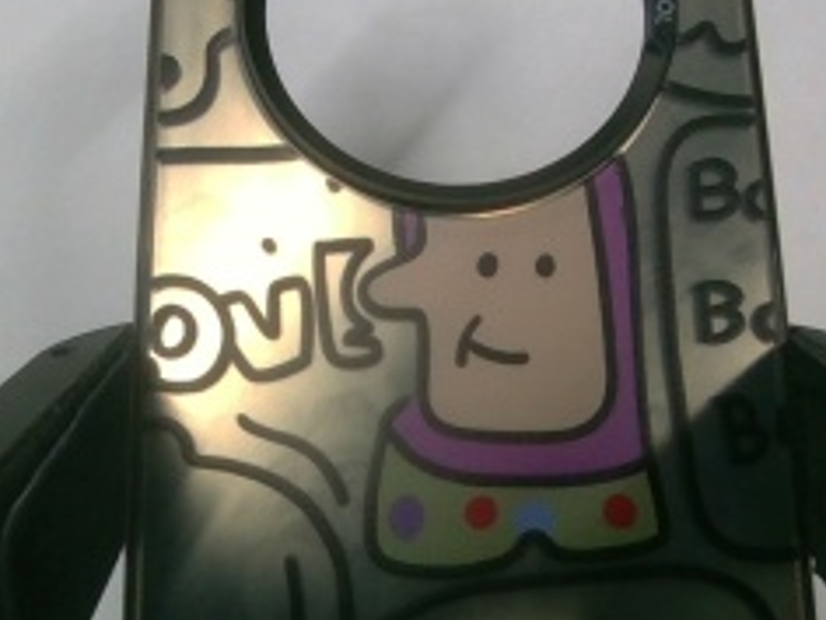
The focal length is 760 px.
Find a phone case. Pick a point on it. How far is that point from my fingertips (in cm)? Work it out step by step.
Where the fingertips would meet: pixel (447, 369), depth ≈ 11.4 cm
Phone case: pixel (467, 544), depth ≈ 7.9 cm
Ahead = object depth - fingertip depth = 7.9 - 11.4 = -3.5 cm
Right of the fingertips ≈ -0.1 cm
Down from the fingertips ≈ 1.6 cm
Total distance = √(ahead² + right² + down²) = √((-3.5)² + (-0.1)² + 1.6²) = 3.8 cm
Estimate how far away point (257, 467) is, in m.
0.080
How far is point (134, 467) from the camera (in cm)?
8.1
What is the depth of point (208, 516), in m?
0.079
